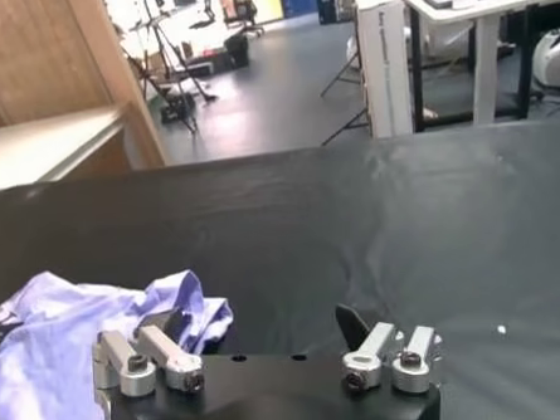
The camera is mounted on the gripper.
Where along the depth axis is point column 59, row 281, counting from the camera (centimetres)? Roughly is fine. Roughly 40 cm from the viewpoint.
Depth to point column 477, row 141, please. In centimetres, please. Roughly is fine. About 59 cm.
camera distance: point column 539, row 91 less than point column 463, row 263? Return a boolean. False
Nearer to camera: point column 103, row 58, or point column 62, row 387? Point column 62, row 387 is closer.
Let me know the depth of point column 472, row 260. In centimetres, please. Roughly is fine. Somewhere near 40 cm.
Compute the norm of the vector from point column 539, row 91 to point column 472, row 260. In centimetres, please. Roughly is fine. My estimate is 258 cm.
Point column 477, row 141 and point column 103, row 58: distance (centimetres)? Roughly is fine. It's about 122 cm.
